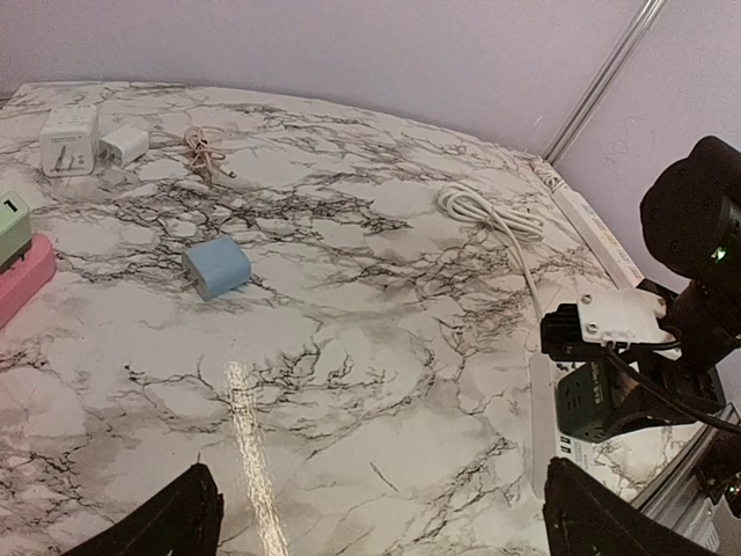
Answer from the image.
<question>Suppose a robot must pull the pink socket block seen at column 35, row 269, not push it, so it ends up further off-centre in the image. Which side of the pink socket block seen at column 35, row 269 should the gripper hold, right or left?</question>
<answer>left</answer>
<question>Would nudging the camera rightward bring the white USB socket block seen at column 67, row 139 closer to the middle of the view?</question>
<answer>no</answer>
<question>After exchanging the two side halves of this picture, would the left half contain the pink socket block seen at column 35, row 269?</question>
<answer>no</answer>
